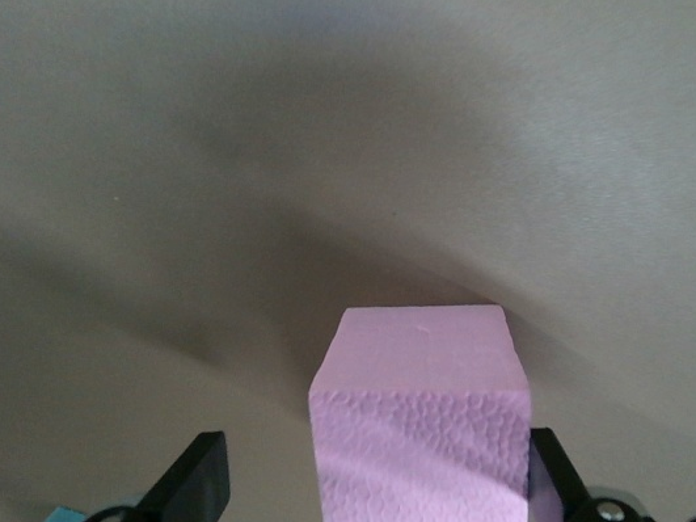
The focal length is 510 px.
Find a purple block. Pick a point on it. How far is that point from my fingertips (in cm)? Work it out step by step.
Where the fingertips would meet: at (378, 436), depth ≈ 16.4 cm
Purple block: at (422, 400), depth ≈ 13.5 cm
Forward = object depth − fingertip depth = 13.5 − 16.4 = -2.9 cm
Right of the fingertips ≈ 1.4 cm
Down from the fingertips ≈ -2.0 cm
Total distance = √(forward² + right² + down²) = √((-2.9)² + 1.4² + (-2.0)²) = 3.8 cm
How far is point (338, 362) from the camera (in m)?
0.15
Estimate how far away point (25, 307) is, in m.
0.20
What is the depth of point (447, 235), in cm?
18.8
